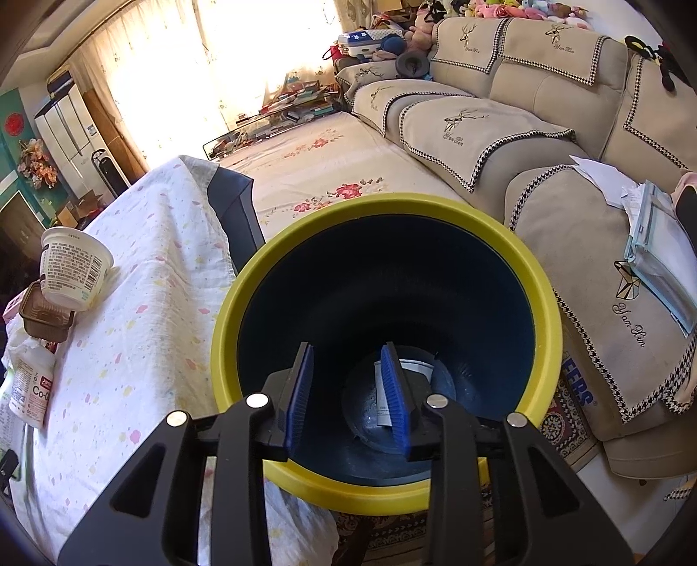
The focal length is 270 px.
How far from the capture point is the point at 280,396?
8.3 cm

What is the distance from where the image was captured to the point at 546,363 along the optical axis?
11.2 centimetres

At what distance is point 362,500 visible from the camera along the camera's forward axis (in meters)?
0.096

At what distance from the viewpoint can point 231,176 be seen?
1.274 feet

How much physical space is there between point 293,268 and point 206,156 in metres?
2.600

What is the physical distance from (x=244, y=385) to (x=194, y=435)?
114 mm

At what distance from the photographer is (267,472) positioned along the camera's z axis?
11.1 centimetres

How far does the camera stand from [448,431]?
6.2cm

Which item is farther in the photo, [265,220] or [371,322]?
[265,220]

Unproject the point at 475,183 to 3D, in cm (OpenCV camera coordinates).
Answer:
(40.2, -31.4, 72.2)

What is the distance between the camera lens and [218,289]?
0.234 metres

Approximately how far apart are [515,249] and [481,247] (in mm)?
33

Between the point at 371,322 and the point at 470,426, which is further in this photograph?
the point at 371,322

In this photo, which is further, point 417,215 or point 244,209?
point 244,209

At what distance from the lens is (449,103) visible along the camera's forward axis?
864 millimetres

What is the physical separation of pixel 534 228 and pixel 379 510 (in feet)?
2.211

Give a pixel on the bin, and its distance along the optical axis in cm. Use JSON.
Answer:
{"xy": [544, 304], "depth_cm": 13.0}

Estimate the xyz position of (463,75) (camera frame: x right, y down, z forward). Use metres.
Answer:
(0.706, -1.250, 1.120)
